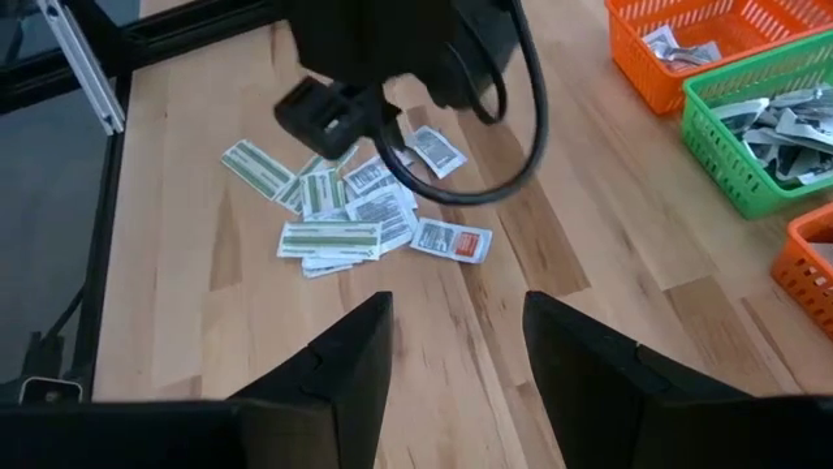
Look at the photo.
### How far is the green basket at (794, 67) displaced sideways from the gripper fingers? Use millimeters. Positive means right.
280

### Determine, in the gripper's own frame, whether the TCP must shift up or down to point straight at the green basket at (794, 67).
up

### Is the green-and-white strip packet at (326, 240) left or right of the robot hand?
left

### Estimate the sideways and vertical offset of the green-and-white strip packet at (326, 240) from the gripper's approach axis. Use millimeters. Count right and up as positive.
-95, -76

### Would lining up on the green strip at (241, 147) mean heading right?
No

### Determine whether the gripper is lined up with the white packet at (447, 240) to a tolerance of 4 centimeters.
No

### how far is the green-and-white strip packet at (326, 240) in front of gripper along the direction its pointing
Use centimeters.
24.1

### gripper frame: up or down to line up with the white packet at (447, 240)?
down

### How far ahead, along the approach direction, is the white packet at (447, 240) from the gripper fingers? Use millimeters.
228

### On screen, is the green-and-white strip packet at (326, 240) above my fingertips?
Yes

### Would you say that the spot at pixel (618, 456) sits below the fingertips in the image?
Yes

